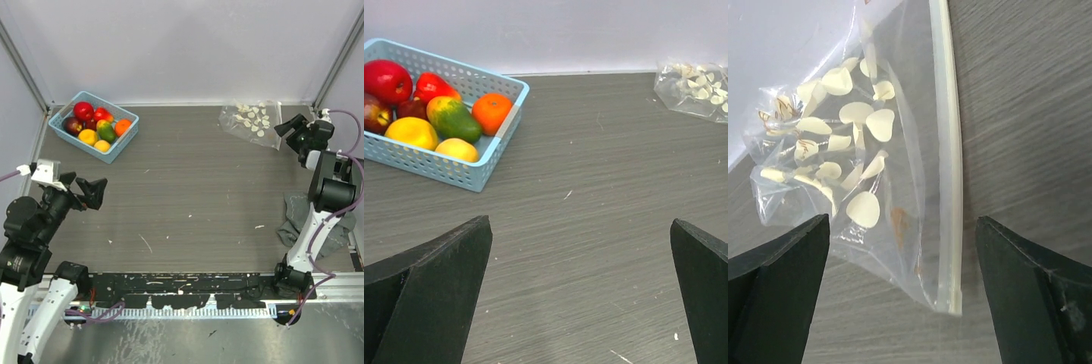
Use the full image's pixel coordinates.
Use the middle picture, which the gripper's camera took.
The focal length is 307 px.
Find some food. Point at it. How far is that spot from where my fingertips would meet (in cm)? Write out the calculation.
Where the fingertips would meet: at (580, 223), depth ≈ 14.9 cm
Food: at (413, 109), depth ≈ 51.5 cm
Ahead = object depth - fingertip depth = 51.5 - 14.9 = 36.6 cm
Right of the fingertips ≈ -28.9 cm
Down from the fingertips ≈ -15.1 cm
Straight-line distance = sqrt(ahead^2 + right^2 + down^2) = sqrt(36.6^2 + (-28.9)^2 + (-15.1)^2) = 49.0 cm
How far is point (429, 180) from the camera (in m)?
0.490
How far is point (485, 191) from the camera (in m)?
0.498
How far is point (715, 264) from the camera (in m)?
0.098
